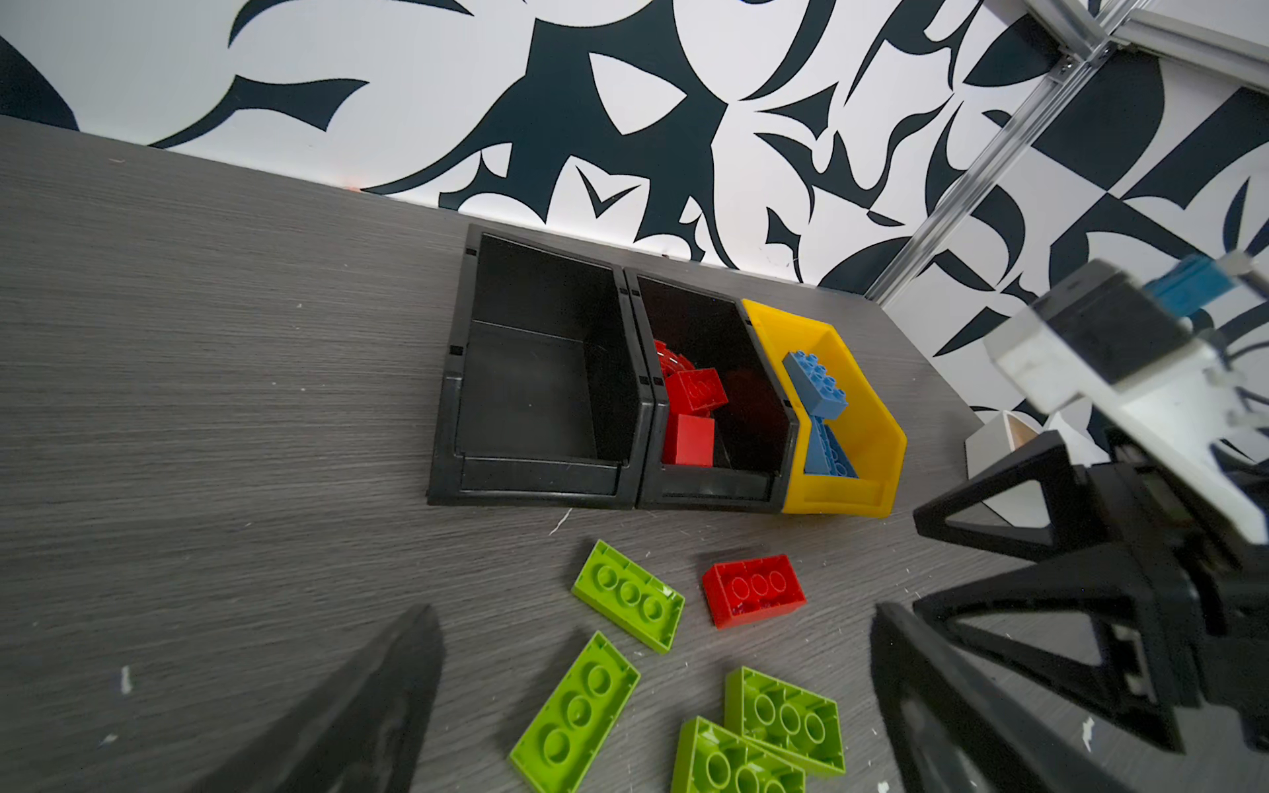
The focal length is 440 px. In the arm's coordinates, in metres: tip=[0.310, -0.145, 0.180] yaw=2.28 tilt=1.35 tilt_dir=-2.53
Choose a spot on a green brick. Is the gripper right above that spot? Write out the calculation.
Green brick: at (557, 747)
Where the gripper would land: below the picture
Offset right in the picture: about 0.022 m
Offset up in the picture: about 0.015 m
Picture right, in the arm's axes = (cos(yaw), sin(yaw)) = (cos(2.28), sin(2.28)) = (-0.651, 0.759)
Picture up, in the arm's axes = (-sin(yaw), cos(yaw)) = (-0.759, -0.651)
Move = offset right * picture right + offset up * picture up = 0.022 * (-0.651, 0.759) + 0.015 * (-0.759, -0.651) = (-0.026, 0.007) m
Target = tip + move = (0.310, -0.145) + (-0.026, 0.007) = (0.284, -0.138) m
Length of the move = sqrt((-0.026)^2 + 0.007^2) = 0.027 m
Lined up (within 0.02 m)? 0.027 >= 0.02, so no
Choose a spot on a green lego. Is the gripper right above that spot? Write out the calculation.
Green lego: at (773, 712)
Where the gripper would land: below the picture
Offset right in the picture: about 0.138 m
Offset up in the picture: about 0.035 m
Picture right, in the arm's axes = (cos(yaw), sin(yaw)) = (cos(2.28), sin(2.28)) = (-0.651, 0.759)
Picture up, in the arm's axes = (-sin(yaw), cos(yaw)) = (-0.759, -0.651)
Move = offset right * picture right + offset up * picture up = 0.138 * (-0.651, 0.759) + 0.035 * (-0.759, -0.651) = (-0.116, 0.082) m
Target = tip + move = (0.310, -0.145) + (-0.116, 0.082) = (0.194, -0.063) m
Length of the move = sqrt((-0.116)^2 + 0.082^2) = 0.142 m
Lined up (within 0.02 m)? 0.142 >= 0.02, so no
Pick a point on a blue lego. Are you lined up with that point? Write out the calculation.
Blue lego: at (821, 398)
Where the gripper would land: below the picture
Offset right in the picture: about 0.200 m
Offset up in the picture: about 0.239 m
Picture right, in the arm's axes = (cos(yaw), sin(yaw)) = (cos(2.28), sin(2.28)) = (-0.651, 0.759)
Picture up, in the arm's axes = (-sin(yaw), cos(yaw)) = (-0.759, -0.651)
Move = offset right * picture right + offset up * picture up = 0.200 * (-0.651, 0.759) + 0.239 * (-0.759, -0.651) = (-0.312, -0.004) m
Target = tip + move = (0.310, -0.145) + (-0.312, -0.004) = (-0.002, -0.149) m
Length of the move = sqrt((-0.312)^2 + (-0.004)^2) = 0.312 m
Lined up (within 0.02 m)? 0.312 >= 0.02, so no
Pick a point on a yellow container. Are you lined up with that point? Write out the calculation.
Yellow container: at (870, 436)
Where the gripper would land: below the picture
Offset right in the picture: about 0.266 m
Offset up in the picture: about 0.235 m
Picture right, in the arm's axes = (cos(yaw), sin(yaw)) = (cos(2.28), sin(2.28)) = (-0.651, 0.759)
Picture up, in the arm's axes = (-sin(yaw), cos(yaw)) = (-0.759, -0.651)
Move = offset right * picture right + offset up * picture up = 0.266 * (-0.651, 0.759) + 0.235 * (-0.759, -0.651) = (-0.352, 0.049) m
Target = tip + move = (0.310, -0.145) + (-0.352, 0.049) = (-0.042, -0.096) m
Length of the move = sqrt((-0.352)^2 + 0.049^2) = 0.355 m
Lined up (within 0.02 m)? 0.355 >= 0.02, so no
